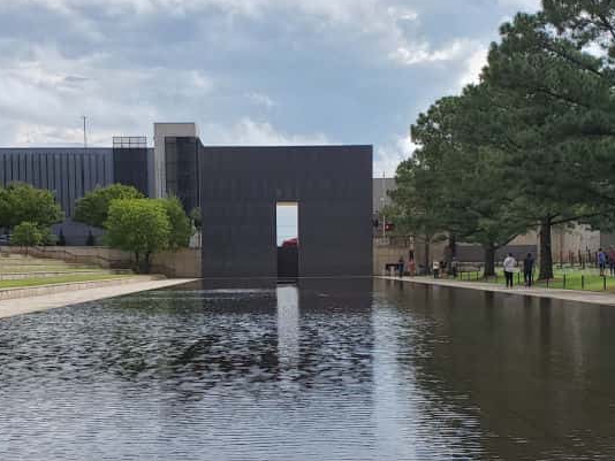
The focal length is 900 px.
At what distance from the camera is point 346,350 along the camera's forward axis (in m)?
15.4

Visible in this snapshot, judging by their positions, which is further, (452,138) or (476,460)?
(452,138)

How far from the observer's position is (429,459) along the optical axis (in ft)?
22.5

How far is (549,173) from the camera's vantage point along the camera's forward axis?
35792 millimetres

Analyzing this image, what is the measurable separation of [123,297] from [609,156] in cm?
2149

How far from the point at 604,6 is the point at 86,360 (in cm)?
3036

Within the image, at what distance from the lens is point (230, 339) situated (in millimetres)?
17802

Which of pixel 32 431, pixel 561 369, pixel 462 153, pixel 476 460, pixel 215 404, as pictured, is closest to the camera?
pixel 476 460

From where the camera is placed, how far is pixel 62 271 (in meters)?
67.3

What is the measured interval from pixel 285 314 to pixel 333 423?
18187mm

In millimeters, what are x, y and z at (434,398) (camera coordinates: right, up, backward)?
(1423, -1883, -9928)

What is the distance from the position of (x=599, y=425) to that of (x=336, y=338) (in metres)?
9.74

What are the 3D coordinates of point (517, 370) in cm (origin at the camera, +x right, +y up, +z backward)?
(292, -196, -1238)

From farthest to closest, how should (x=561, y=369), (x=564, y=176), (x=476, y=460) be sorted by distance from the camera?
(x=564, y=176), (x=561, y=369), (x=476, y=460)

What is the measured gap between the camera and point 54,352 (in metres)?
15.5

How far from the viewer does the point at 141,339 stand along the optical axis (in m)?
17.9

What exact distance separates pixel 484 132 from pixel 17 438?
34288mm

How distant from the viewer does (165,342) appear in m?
17.3

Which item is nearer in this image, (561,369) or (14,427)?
(14,427)

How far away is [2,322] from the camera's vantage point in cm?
2350

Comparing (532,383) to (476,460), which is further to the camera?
(532,383)

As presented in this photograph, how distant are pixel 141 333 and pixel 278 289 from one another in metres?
32.6

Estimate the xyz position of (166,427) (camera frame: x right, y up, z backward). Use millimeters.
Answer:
(-1307, -1828, -8226)
